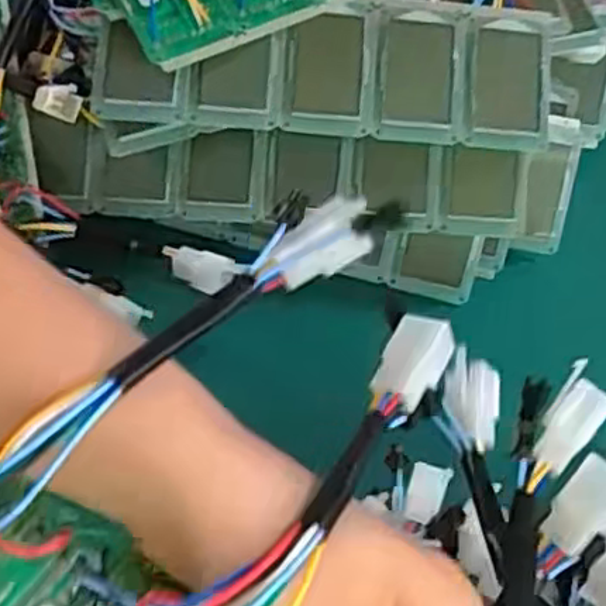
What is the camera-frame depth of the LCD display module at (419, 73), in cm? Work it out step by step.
Edge pixels: (424, 2), (416, 141)
Physical size across the line of sight ~ 7.5 cm
Size in the image = sqrt((424 - 416)**2 + (141 - 2)**2) = 139 px
Focal length ~ 890 px
Depth = focal length * physical size / size in the image = 890 * 7.5 / 139 = 48.0 cm
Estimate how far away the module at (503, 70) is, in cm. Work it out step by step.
Edge pixels: (513, 10), (503, 148)
Physical size across the line of sight ~ 7.6 cm
Size in the image = sqrt((513 - 503)**2 + (148 - 10)**2) = 138 px
Depth = focal length * physical size / size in the image = 890 * 7.6 / 138 = 49.0 cm
